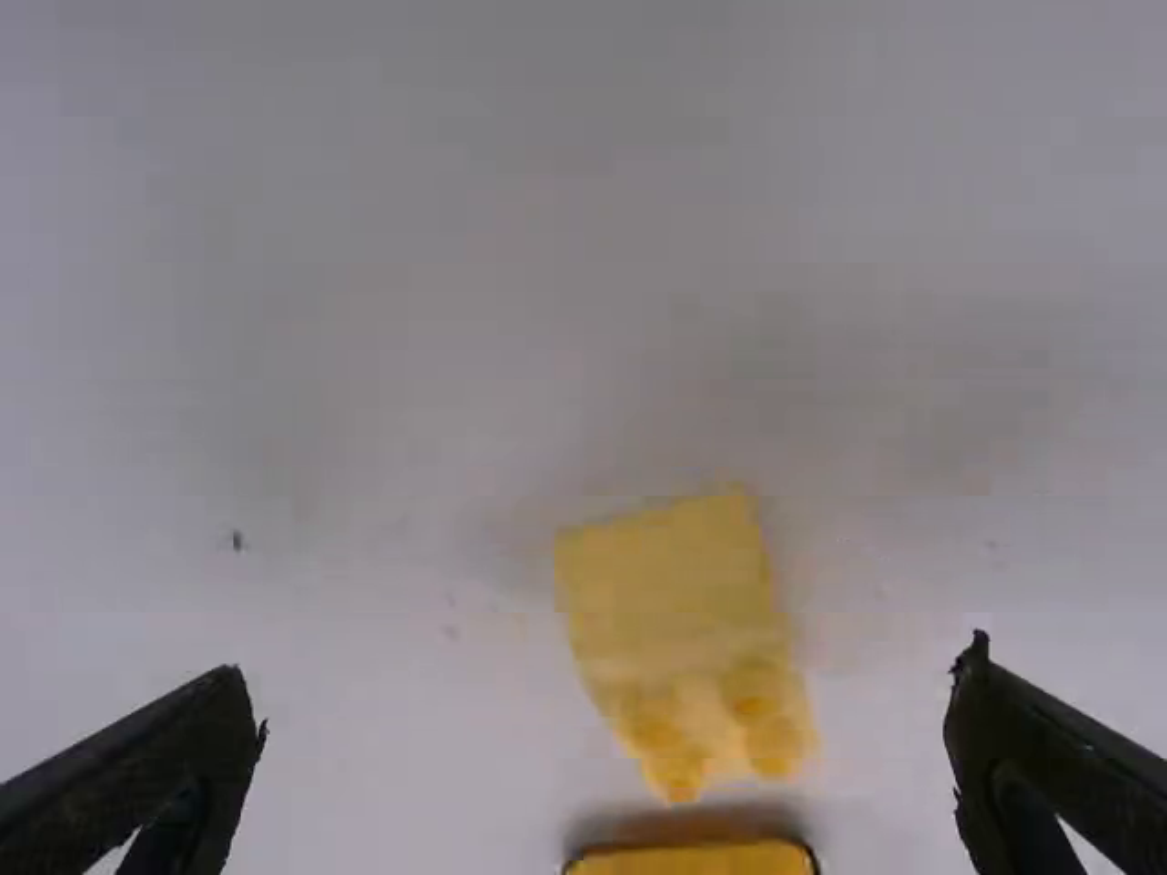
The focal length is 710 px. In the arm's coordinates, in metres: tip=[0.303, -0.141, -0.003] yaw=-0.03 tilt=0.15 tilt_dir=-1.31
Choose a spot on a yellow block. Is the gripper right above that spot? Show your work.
Yellow block: pixel (684, 631)
Where the gripper would land: (597, 602)
Error right in the picture: about 0.013 m
Error up in the picture: about -0.003 m
Picture right, in the arm's axes = (cos(yaw), sin(yaw)) = (cos(-0.03), sin(-0.03)) = (1.000, -0.030)
Picture up, in the arm's axes = (-sin(yaw), cos(yaw)) = (0.030, 1.000)
Move = error right * picture right + error up * picture up = 0.013 * (1.000, -0.030) + (-0.003) * (0.030, 1.000) = (0.013, -0.003) m
Goal = tip + move = (0.303, -0.141) + (0.013, -0.003) = (0.316, -0.144) m
Distance to move = sqrt(0.013^2 + (-0.003)^2) = 0.013 m
Lined up (within 0.02 m)? 0.013 < 0.02, so yes
